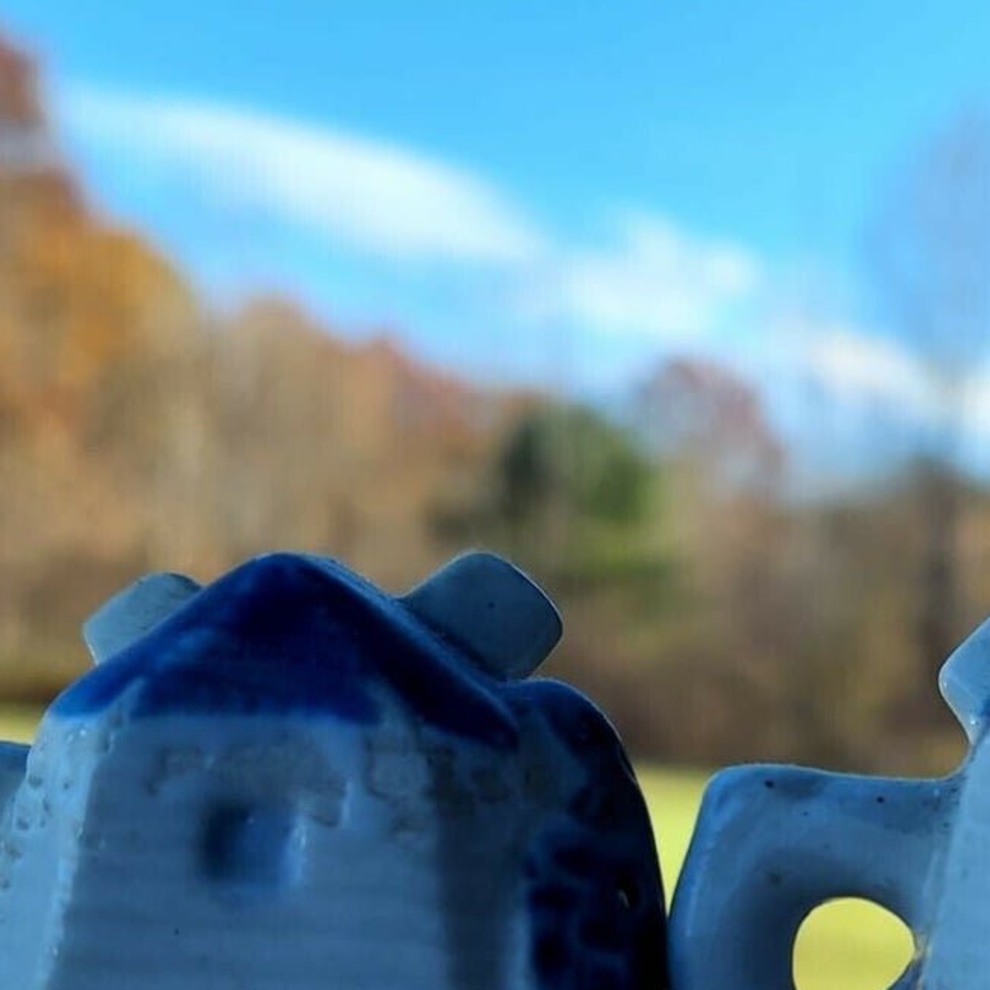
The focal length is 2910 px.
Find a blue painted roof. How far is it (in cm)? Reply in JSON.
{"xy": [297, 658], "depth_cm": 16.0}
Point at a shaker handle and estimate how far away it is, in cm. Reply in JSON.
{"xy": [753, 968], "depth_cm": 16.6}
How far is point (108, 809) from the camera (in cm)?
15.8
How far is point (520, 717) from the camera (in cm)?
16.5
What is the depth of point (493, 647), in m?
0.170
